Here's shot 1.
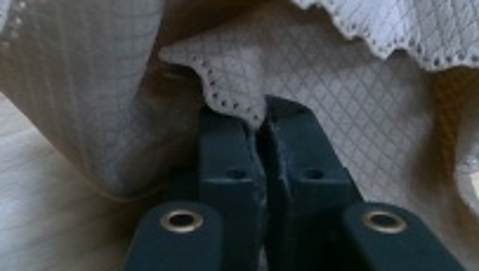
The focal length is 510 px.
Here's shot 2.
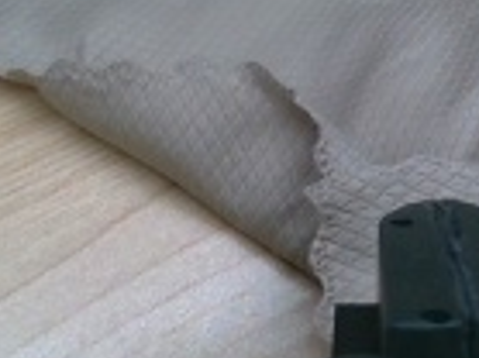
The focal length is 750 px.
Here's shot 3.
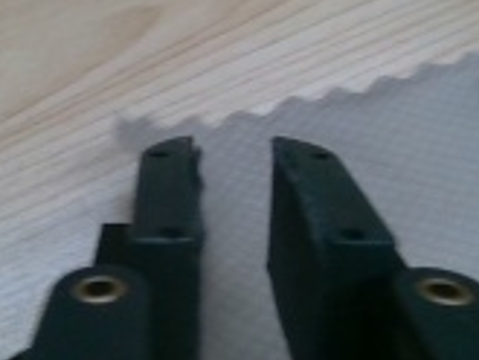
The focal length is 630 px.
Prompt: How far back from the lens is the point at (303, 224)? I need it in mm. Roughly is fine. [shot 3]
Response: ~86 mm.

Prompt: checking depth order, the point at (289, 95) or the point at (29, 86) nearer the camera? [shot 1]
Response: The point at (29, 86).

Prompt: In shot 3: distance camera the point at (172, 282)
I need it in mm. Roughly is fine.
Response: ~78 mm.

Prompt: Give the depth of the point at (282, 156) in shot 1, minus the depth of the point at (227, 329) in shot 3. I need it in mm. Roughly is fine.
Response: -22 mm.

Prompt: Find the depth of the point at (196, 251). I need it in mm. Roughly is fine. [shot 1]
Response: ~65 mm.

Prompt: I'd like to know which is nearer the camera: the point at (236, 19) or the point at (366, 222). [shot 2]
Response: The point at (366, 222).

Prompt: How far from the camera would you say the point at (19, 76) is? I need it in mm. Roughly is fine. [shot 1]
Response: ~79 mm.

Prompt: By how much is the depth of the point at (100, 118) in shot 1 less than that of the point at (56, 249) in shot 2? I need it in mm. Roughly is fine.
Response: 79 mm.

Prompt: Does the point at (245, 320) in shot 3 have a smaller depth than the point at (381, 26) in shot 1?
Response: No.

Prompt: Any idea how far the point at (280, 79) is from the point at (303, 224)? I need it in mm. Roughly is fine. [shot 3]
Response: ~86 mm.

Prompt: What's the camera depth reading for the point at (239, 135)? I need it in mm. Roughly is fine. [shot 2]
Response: ~161 mm.

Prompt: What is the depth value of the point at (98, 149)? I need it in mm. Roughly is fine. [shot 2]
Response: ~178 mm.

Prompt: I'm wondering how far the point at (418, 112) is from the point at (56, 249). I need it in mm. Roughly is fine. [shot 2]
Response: ~85 mm.

